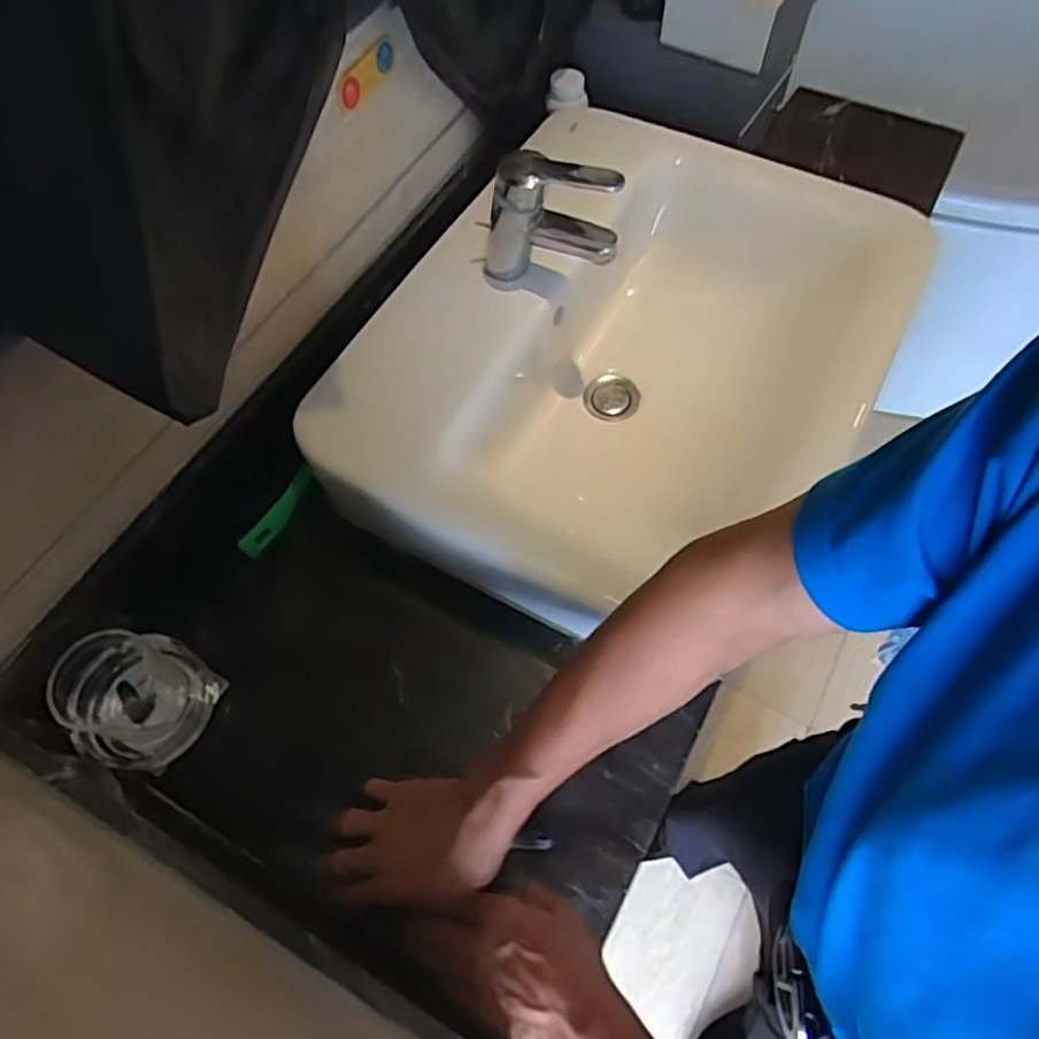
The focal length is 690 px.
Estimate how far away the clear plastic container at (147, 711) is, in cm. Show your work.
Edges: (70, 645), (188, 749)
Real span ≈ 12.5 cm
Span in pixels = √((188 - 70)² + (749 - 645)²) = 157 px
Distance = focal length × real span / span in pixels = 690 × 12.5 / 157 = 54.9 cm
